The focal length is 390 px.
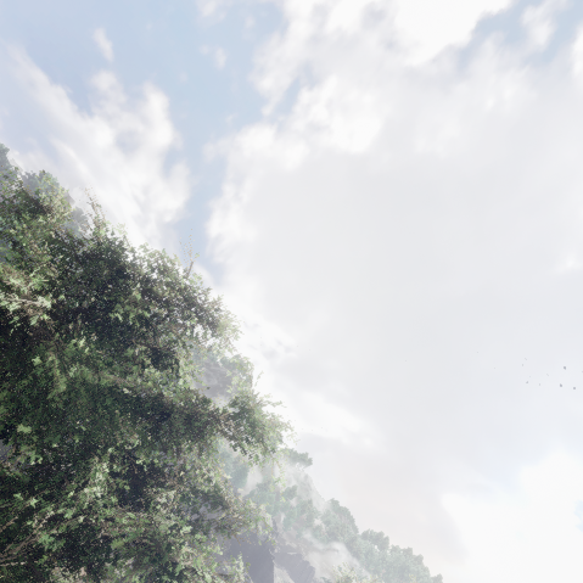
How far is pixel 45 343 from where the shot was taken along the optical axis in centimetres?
396

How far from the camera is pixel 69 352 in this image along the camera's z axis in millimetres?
4078

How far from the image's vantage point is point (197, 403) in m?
5.03

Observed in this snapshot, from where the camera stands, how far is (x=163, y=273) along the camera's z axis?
5679 millimetres

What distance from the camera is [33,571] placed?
4.35 m

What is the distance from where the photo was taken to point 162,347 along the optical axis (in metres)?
5.69

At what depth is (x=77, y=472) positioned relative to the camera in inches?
189

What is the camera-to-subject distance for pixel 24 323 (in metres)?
4.30

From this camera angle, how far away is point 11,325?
173 inches

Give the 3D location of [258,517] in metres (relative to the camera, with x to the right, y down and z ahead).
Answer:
(-0.47, 3.33, 5.48)

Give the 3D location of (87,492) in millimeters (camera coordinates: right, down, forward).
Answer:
(-2456, 2448, 4652)
